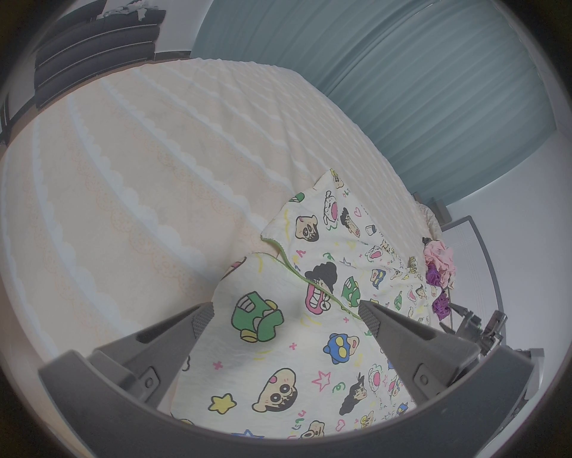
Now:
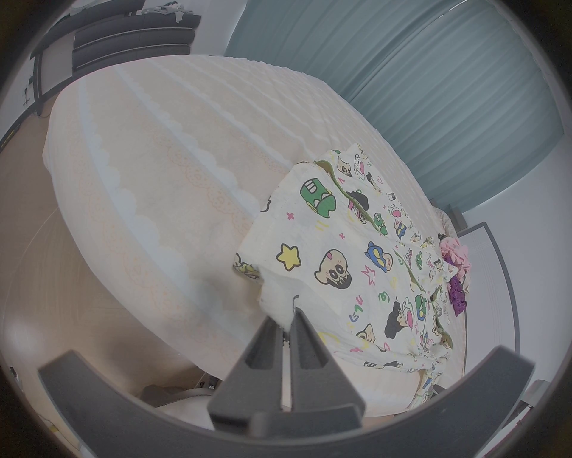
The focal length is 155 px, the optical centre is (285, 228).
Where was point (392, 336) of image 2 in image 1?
[349, 410]
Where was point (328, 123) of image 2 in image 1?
[293, 141]
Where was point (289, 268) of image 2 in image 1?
[223, 412]
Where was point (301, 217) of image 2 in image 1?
[232, 359]
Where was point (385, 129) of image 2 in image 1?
[366, 123]
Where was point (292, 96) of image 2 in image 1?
[246, 108]
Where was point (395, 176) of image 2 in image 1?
[377, 187]
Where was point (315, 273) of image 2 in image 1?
[253, 405]
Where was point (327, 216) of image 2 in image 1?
[271, 337]
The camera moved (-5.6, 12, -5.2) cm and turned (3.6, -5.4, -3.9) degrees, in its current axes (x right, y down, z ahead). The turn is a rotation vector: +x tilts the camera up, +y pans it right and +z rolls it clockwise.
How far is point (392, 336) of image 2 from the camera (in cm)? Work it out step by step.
Match in image 1: (349, 410)
Lens distortion: too large to triangulate
Depth ~ 14.8 cm
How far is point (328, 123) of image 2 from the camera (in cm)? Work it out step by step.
Match in image 1: (293, 141)
Lens distortion: too large to triangulate
Depth ~ 35.6 cm
